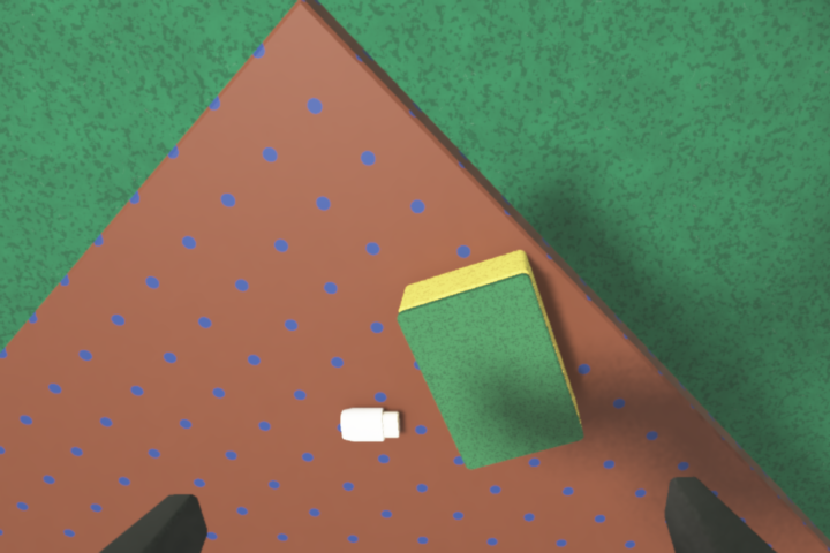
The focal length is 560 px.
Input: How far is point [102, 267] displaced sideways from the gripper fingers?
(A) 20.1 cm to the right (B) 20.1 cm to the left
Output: B
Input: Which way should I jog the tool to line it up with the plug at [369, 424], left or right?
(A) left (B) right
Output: A
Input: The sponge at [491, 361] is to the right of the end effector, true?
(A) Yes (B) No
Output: A
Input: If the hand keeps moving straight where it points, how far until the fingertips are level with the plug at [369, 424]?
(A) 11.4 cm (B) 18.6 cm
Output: B
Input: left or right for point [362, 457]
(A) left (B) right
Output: A
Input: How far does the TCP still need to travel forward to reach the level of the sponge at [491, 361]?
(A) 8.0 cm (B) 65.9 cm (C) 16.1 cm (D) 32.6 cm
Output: C
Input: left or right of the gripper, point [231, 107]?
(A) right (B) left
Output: B
